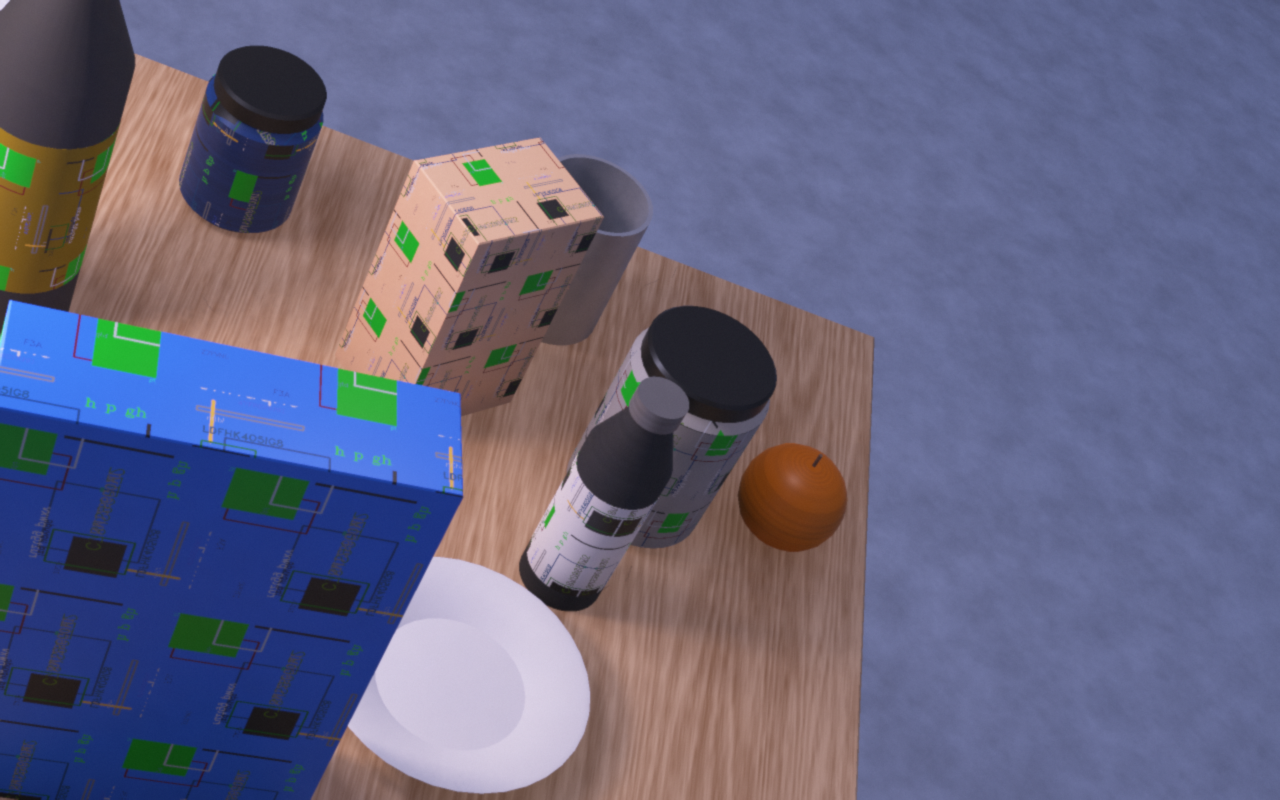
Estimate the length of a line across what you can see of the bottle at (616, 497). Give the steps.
Actual span ≈ 5.0 cm
Edges: (569, 469), (647, 516)
Span in pixels = √((647 − 569)² + (516 − 469)²) = 91 px
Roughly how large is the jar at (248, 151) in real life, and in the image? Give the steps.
Actual span ≈ 11.7 cm
Edges: (223, 228), (283, 50)
Span in pixels = √((283 − 223)² + (228 − 50)²) = 188 px
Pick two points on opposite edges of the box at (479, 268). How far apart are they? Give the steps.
Actual span ≈ 11.3 cm
Edges: (386, 230), (560, 301)
Span in pixels = √((560 − 386)² + (301 − 230)²) = 188 px
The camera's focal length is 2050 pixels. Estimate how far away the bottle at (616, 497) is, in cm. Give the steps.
Distance from the camera = focal length × actual span ÷ span in pixels = 2050 × 5.0 ÷ 91 = 112.6 cm
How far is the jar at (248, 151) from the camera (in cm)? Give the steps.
Distance from the camera = focal length × actual span ÷ span in pixels = 2050 × 11.7 ÷ 188 = 127.6 cm
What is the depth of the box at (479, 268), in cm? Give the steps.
Distance from the camera = focal length × actual span ÷ span in pixels = 2050 × 11.3 ÷ 188 = 123.2 cm
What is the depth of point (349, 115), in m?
2.406
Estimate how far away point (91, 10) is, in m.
1.032
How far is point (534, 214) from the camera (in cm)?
115.7
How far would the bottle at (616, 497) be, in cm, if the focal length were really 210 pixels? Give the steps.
Distance from the camera = focal length × actual span ÷ span in pixels = 210 × 5.0 ÷ 91 = 11.5 cm
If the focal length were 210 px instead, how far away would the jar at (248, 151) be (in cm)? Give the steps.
Distance from the camera = focal length × actual span ÷ span in pixels = 210 × 11.7 ÷ 188 = 13.1 cm
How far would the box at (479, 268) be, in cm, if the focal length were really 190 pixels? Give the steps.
Distance from the camera = focal length × actual span ÷ span in pixels = 190 × 11.3 ÷ 188 = 11.4 cm
